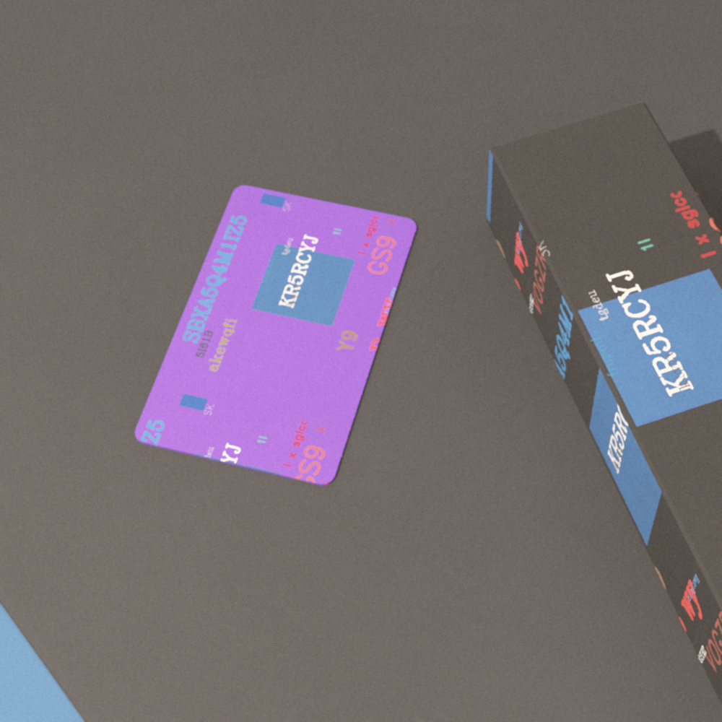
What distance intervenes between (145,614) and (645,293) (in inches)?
5.68

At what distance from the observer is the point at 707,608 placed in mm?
337

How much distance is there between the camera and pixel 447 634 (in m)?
0.36

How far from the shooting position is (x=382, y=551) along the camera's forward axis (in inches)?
14.69

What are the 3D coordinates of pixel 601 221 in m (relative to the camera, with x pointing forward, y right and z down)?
(0.382, 0.060, -0.035)

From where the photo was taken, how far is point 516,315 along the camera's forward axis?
40.8cm

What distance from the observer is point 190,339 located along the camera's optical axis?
40.7cm

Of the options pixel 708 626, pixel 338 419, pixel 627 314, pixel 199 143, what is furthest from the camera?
pixel 199 143

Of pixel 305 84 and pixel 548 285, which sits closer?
pixel 548 285

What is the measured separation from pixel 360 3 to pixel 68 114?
0.316 ft

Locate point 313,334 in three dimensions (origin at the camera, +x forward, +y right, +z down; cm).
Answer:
(40.6, -1.3, -0.7)

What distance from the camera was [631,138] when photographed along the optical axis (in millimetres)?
395

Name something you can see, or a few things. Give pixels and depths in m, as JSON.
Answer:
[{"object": "card", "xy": [279, 335], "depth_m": 0.407}]

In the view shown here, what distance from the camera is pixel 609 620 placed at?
1.185 ft

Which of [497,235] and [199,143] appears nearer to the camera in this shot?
[497,235]

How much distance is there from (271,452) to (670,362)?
0.10 meters

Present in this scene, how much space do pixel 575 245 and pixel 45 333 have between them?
0.474 feet

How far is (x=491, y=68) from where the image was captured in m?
0.45
